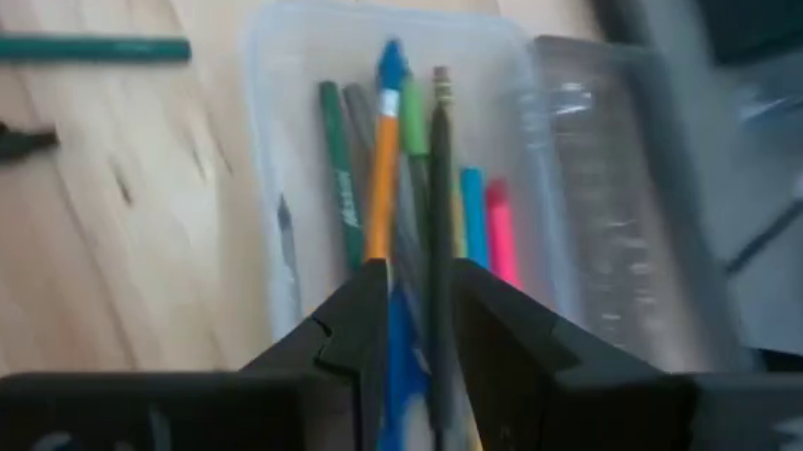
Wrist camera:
1. Turned a quarter turn counterclockwise, would the green pen seen at (340, 161) sit above the pink pencil seen at (503, 239) in the picture?
no
2. After rotating the image 360 degrees, is the pink pencil seen at (503, 239) on the left or right of the green pen seen at (340, 161)?
right
3. A graduated filter darkens the photo progressively toward its bottom edge. Which of the pink pencil seen at (503, 239) or the green pen seen at (340, 161) gets darkened more?
the pink pencil
